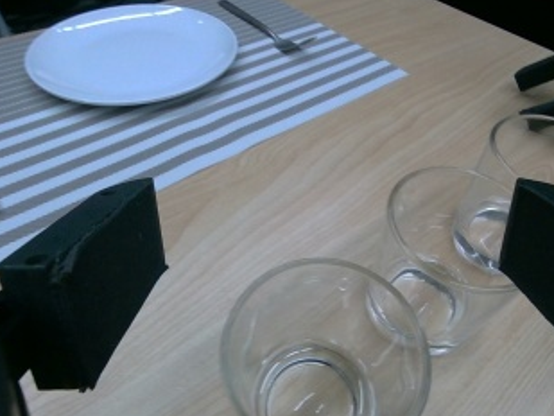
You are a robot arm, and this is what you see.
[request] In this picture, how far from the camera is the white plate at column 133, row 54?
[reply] about 0.417 m
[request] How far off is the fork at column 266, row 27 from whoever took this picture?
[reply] about 0.473 m
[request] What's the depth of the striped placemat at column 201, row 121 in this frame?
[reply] about 0.356 m
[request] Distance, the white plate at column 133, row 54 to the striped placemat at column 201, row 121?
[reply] about 0.130 m
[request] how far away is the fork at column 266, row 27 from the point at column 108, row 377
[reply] about 0.410 m
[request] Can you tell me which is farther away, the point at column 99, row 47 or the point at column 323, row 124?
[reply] the point at column 99, row 47
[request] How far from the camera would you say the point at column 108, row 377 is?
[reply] about 0.212 m
